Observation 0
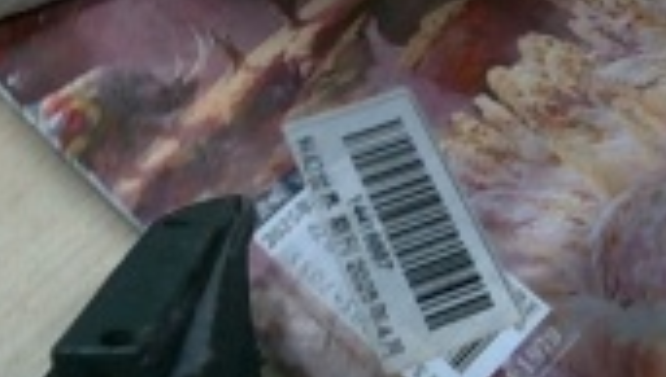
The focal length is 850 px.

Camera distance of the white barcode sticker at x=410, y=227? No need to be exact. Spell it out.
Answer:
eleven centimetres
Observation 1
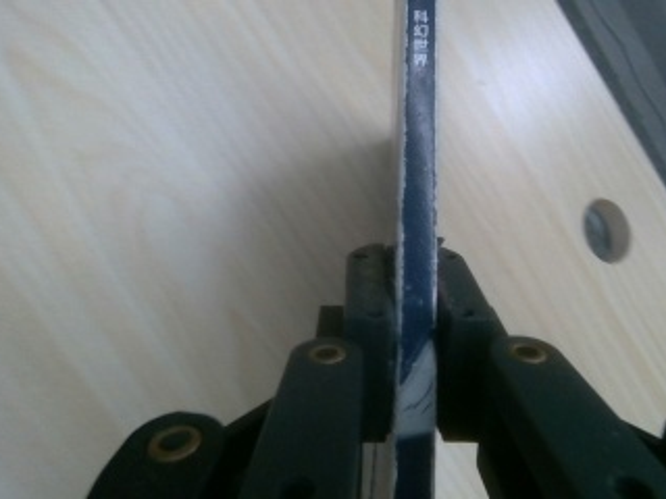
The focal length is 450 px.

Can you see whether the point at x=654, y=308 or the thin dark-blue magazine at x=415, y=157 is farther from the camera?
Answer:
the point at x=654, y=308
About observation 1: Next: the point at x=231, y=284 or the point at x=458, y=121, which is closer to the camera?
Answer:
the point at x=231, y=284
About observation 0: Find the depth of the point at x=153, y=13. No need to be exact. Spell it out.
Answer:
thirteen centimetres
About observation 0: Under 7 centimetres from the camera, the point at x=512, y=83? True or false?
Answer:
false
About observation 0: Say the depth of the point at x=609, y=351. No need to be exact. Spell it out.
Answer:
ten centimetres
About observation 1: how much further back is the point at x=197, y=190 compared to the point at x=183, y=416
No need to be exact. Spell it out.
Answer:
sixteen centimetres
